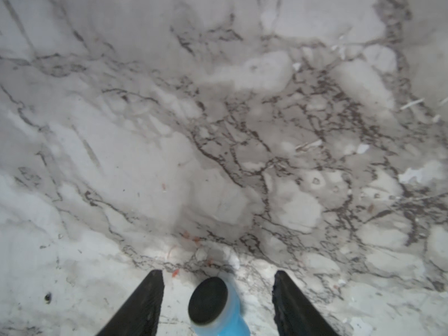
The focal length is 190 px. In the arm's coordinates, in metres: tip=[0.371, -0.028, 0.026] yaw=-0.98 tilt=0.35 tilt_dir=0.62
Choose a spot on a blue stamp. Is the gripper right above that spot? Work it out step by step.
Blue stamp: pixel (215, 308)
Where the gripper would land: (215, 259)
Error right in the picture ≈ 0.000 m
Error up in the picture ≈ -0.016 m
Picture right, in the arm's axes = (cos(yaw), sin(yaw)) = (cos(-0.98), sin(-0.98)) = (0.557, -0.830)
Picture up, in the arm's axes = (-sin(yaw), cos(yaw)) = (0.830, 0.557)
Move = error right * picture right + error up * picture up = 0.000 * (0.557, -0.830) + (-0.016) * (0.830, 0.557) = (-0.013, -0.009) m
Target = tip + move = (0.371, -0.028) + (-0.013, -0.009) = (0.358, -0.037) m
Distance to move = sqrt((-0.013)^2 + (-0.009)^2) = 0.016 m
Lined up (within 0.02 m)? 0.016 < 0.02, so yes
